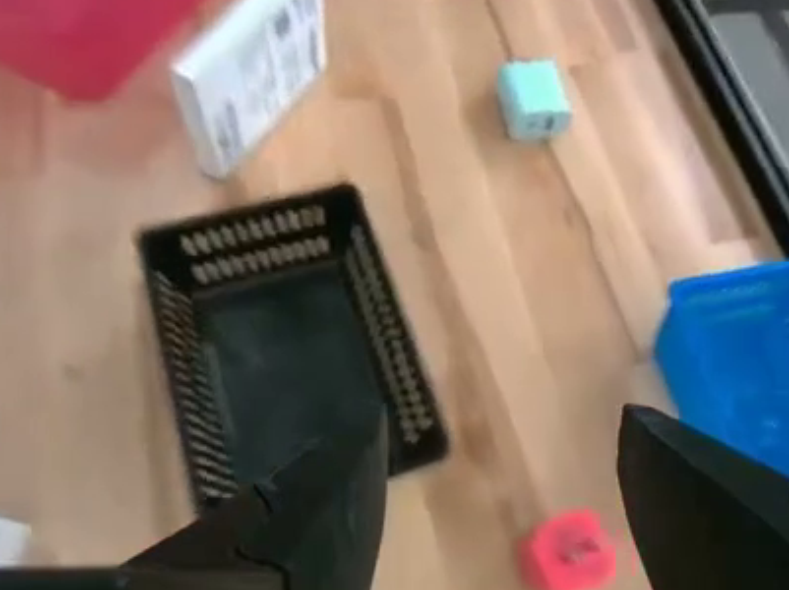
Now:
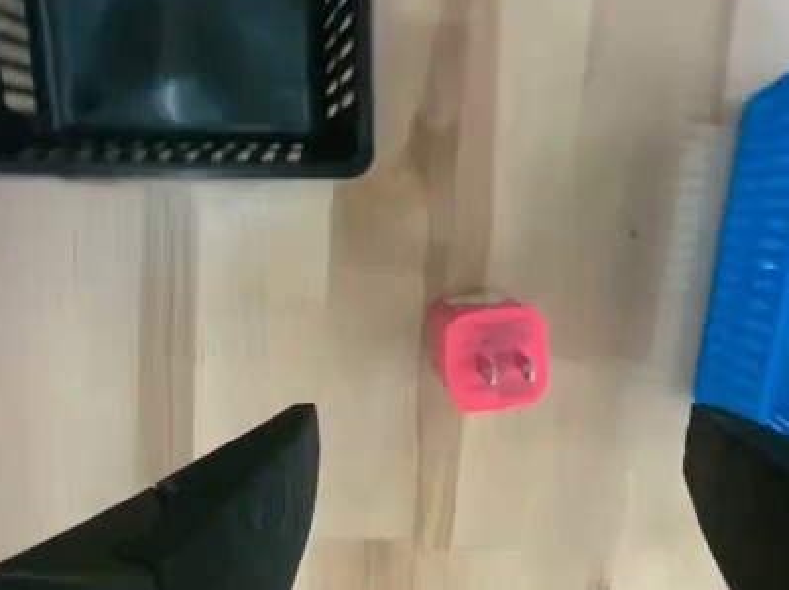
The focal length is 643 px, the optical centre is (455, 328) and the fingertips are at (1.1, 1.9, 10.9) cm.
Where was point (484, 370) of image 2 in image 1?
[568, 561]
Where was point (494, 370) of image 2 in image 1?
[575, 556]
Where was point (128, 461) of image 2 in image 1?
out of view
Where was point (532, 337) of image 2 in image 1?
[589, 528]
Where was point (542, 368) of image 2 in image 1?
[605, 544]
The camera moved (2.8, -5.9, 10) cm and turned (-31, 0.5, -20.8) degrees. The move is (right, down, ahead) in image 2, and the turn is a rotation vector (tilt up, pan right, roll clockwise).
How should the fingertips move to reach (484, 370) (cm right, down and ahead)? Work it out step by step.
Match in image 1: (568, 561)
Lens distortion: small
With the camera's turn undone = (568, 561) rotated by (31, -0.5, 20.8) degrees = (533, 232)
Disparity in y = 232 - 370 = -138 px
Pixels from centre = 232 - 328 = -96 px
Depth = (focal length * move down - pixels from centre * move ahead) / disparity = (643 * (-5.9) - (-96) * 10) / (-138) = (-3793.7 - (-960)) / (-138) = -2833.7 / (-138) = 20.5 cm
Right of the camera = (x - centre x) * depth / focal length = (484 - 455) * 20.5 / 643 = 0.9 cm
Down from the camera = (y - centre y) * depth / focal length = (370 - 328) * 20.5 / 643 = 1.3 cm
From the fingertips = (right, down, depth) - fingertips = (0.9, 1.3, 20.5) - (1.1, 1.9, 10.9) = (-0.2, -0.6, 9.6) cm
Between the fingers? no
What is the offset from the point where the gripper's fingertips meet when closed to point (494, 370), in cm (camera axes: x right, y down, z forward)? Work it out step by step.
Match in image 1: (575, 556)
Lens distortion: small
With the camera's turn undone = (575, 556) rotated by (31, -0.5, 20.8) degrees = (541, 230)
Disparity in y = 230 - 370 = -140 px
Pixels from centre = 230 - 328 = -98 px
Depth = (focal length * move down - pixels from centre * move ahead) / disparity = (643 * (-5.9) - (-98) * 10) / (-140) = (-3793.7 - (-980)) / (-140) = -2813.7 / (-140) = 20.1 cm
Right of the camera = (x - centre x) * depth / focal length = (494 - 455) * 20.1 / 643 = 1.2 cm
Down from the camera = (y - centre y) * depth / focal length = (370 - 328) * 20.1 / 643 = 1.3 cm
From the fingertips = (right, down, depth) - fingertips = (1.2, 1.3, 20.1) - (1.1, 1.9, 10.9) = (0.1, -0.6, 9.2) cm
Between the fingers? no
